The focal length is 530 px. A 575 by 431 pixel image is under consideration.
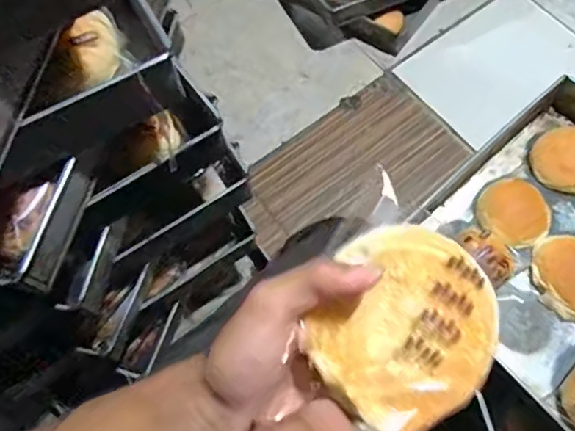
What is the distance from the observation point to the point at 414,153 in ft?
3.534

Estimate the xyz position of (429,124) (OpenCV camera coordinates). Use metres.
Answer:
(0.301, -0.193, 1.092)

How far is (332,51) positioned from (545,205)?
607 mm

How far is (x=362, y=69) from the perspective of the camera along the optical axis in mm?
1144

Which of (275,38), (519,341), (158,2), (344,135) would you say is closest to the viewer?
(158,2)

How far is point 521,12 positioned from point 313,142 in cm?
61.5

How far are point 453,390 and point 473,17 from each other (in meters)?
1.143

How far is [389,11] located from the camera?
113.7cm

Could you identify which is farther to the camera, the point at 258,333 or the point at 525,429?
the point at 525,429

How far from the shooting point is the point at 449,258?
0.288 metres

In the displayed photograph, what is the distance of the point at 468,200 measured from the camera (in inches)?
31.23

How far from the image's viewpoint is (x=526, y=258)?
0.749 m

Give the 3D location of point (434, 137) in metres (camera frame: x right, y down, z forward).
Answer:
(0.308, -0.163, 1.080)

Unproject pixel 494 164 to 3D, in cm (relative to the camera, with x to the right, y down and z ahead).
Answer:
(32.9, -8.2, 81.4)

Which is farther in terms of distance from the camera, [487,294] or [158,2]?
[158,2]

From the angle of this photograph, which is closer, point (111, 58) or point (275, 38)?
point (111, 58)

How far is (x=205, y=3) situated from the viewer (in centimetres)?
129.0

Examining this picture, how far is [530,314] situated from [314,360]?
56.1 centimetres

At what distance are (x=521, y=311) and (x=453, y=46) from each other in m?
0.691

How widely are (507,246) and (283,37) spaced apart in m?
0.724

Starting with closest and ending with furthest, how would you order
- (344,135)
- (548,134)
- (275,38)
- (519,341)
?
(519,341), (548,134), (344,135), (275,38)

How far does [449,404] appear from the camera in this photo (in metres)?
0.279

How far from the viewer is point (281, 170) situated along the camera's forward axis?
3.579 ft
